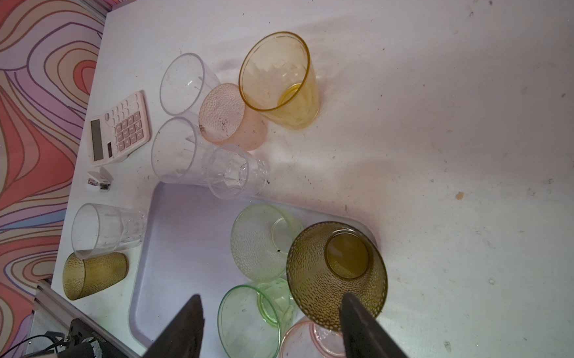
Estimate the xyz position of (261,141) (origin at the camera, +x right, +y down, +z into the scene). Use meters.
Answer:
(-0.039, -0.051, 0.315)

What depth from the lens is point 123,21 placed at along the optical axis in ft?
1.753

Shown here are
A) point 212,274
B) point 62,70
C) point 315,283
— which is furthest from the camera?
point 62,70

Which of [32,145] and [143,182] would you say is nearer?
[143,182]

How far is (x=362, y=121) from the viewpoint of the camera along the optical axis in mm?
282

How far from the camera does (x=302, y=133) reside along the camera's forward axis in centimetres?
30.9

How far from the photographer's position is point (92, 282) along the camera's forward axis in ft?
1.101

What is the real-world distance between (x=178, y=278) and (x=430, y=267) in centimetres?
35.3

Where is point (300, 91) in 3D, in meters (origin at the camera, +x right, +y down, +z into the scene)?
(0.012, -0.081, 0.218)

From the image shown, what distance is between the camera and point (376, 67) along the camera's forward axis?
0.937 feet

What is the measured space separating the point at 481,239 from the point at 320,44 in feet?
0.934

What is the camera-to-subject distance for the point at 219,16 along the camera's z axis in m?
0.402

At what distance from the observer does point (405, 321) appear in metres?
0.237

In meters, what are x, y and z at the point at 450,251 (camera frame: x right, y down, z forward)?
(0.161, 0.068, 0.233)

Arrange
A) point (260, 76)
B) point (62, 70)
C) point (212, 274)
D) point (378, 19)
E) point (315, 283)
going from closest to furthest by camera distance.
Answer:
point (315, 283), point (260, 76), point (378, 19), point (212, 274), point (62, 70)

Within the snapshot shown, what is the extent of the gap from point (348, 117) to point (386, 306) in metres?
0.208

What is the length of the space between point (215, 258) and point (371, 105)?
0.295 meters

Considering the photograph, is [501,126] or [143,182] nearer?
[501,126]

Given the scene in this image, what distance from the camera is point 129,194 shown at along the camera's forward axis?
43.1 centimetres

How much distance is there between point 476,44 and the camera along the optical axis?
0.252m

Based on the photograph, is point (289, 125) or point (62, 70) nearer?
point (289, 125)

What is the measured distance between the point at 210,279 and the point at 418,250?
0.278 m

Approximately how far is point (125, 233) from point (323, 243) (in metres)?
0.333
